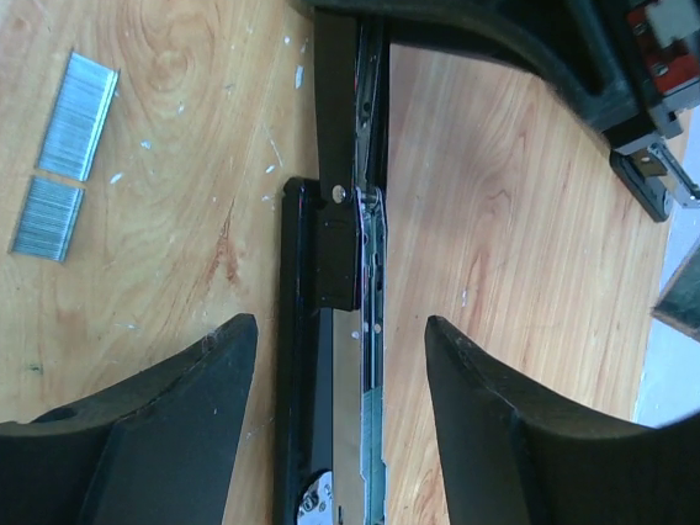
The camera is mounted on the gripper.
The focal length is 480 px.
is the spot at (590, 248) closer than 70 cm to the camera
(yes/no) yes
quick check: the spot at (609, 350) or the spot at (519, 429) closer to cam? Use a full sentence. From the camera's viewpoint, the closer of the spot at (609, 350) and the spot at (519, 429) is the spot at (519, 429).
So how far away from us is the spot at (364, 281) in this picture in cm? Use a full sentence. The z-distance from the camera to the spot at (364, 281) is 17.2 cm.
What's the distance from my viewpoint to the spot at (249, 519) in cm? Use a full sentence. Along the camera's viewing axis, the spot at (249, 519) is 19.0 cm out.
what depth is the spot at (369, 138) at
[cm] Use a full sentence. The spot at (369, 138) sits 17.1 cm from the camera.
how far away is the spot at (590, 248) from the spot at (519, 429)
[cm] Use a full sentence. The distance of the spot at (519, 429) from the spot at (590, 248) is about 36.2 cm.
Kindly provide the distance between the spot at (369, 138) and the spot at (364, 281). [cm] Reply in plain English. Straight-line distance, the spot at (369, 138) to the spot at (364, 281): 5.1 cm.
